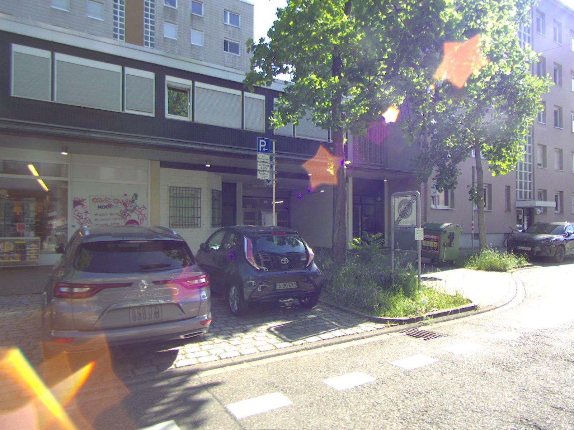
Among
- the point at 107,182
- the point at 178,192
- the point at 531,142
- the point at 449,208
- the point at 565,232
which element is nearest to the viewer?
the point at 107,182

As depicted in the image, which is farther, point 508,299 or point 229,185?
point 229,185

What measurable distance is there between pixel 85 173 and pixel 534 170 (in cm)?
2528

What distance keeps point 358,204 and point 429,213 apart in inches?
135

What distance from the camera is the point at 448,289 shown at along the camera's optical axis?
26.6ft

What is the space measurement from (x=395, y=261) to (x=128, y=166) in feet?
32.9

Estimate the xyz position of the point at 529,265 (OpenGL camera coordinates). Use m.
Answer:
(8.98, -1.80, -13.51)

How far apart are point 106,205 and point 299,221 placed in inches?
447

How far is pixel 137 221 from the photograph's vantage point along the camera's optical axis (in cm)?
1229

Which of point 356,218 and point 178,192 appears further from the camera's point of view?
point 356,218

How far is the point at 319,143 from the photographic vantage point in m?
16.7

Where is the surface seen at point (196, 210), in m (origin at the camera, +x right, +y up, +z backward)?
(-3.51, 0.18, -13.48)

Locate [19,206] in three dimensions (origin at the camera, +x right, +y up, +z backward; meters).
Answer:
(-8.31, 0.24, -10.63)

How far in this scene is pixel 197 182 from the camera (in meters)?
13.5

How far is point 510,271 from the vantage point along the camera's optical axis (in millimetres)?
11880

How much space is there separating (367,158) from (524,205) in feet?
38.5

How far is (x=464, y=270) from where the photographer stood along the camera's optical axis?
11.4 metres

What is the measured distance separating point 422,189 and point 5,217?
1658 cm

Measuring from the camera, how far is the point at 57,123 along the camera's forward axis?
10976 millimetres

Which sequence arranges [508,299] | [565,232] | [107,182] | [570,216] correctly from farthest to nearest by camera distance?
[570,216] > [565,232] > [107,182] > [508,299]

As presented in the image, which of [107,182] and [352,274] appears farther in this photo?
[107,182]

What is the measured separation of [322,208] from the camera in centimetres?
1906

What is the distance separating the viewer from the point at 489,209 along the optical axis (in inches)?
800
